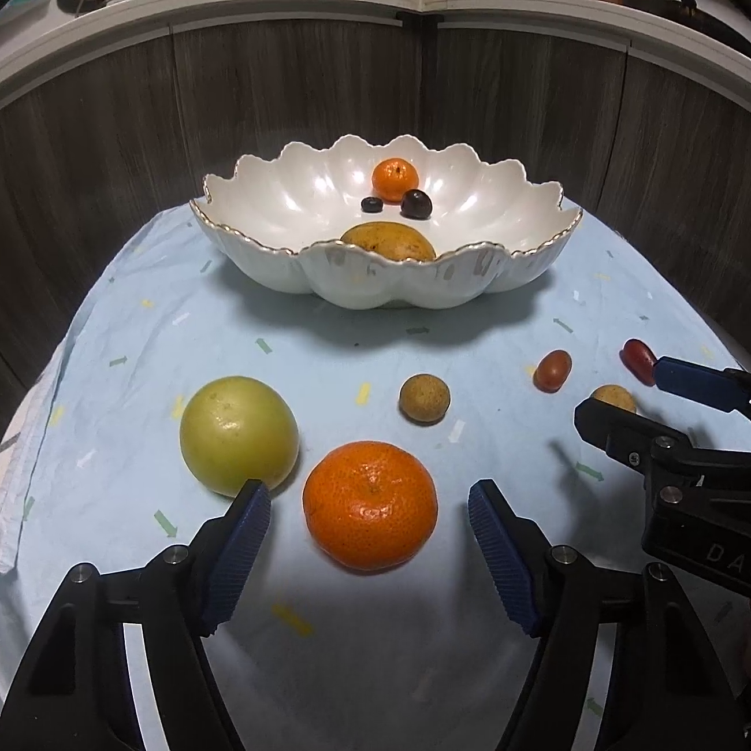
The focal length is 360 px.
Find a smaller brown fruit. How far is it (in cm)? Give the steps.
Pixel: (424, 398)
Endpoints: (412, 422), (436, 376)
Size in pixels = sqrt((436 - 412)^2 + (422 - 376)^2) = 52 px
True size ≈ 2.3 cm
Distance from the camera = focal length * true size / size in pixels = 360 * 2.3 / 52 = 15.9 cm
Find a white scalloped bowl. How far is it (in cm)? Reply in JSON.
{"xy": [385, 277], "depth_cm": 15.5}
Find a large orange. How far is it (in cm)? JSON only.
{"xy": [370, 510], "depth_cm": 10.2}
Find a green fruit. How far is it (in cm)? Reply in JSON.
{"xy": [238, 442], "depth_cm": 11.5}
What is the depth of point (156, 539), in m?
0.12
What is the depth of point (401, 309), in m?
0.22
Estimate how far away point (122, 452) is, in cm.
14.7
